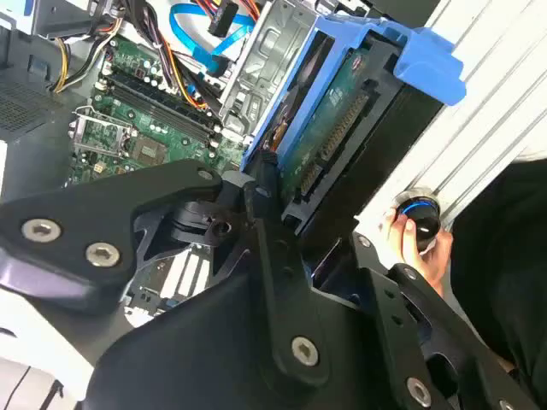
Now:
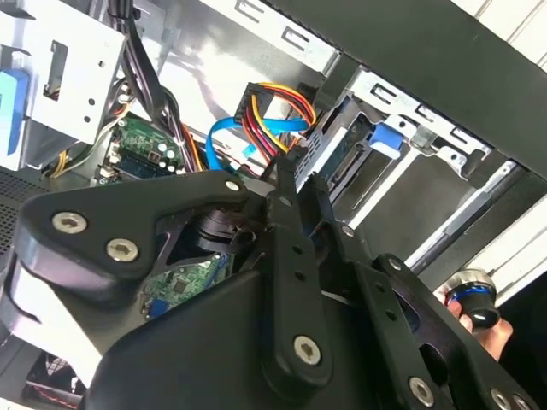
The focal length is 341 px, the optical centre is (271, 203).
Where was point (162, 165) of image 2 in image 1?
[147, 80]
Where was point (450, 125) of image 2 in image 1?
out of view
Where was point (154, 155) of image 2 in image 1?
[140, 72]
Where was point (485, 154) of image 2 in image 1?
[367, 11]
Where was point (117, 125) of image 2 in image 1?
[109, 44]
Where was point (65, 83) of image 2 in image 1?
out of view
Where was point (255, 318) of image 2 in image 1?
on the gripper
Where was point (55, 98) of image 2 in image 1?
out of view
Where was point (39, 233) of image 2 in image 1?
on the gripper
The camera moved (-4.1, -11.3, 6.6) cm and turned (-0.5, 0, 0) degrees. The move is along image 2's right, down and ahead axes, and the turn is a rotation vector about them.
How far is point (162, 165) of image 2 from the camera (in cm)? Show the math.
In image 1: (147, 80)
Lens distortion: small
Corrected for the turn = (147, 80) rotated by (0.5, 0, 0) degrees = (147, 77)
Parallax in y = 77 - 165 = -88 px
Pixels from centre = 77 - 203 = -126 px
Depth = (focal length * move down - pixels from centre * move ahead) / parallax = (341 * (-11.3) - (-126) * 6.6) / (-88) = (-3853.3 - (-831.6)) / (-88) = -3021.7 / (-88) = 34.3 cm
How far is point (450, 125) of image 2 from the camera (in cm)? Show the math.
In image 1: out of view, so can't triangulate
Depth by eye ≈ 16.2 cm
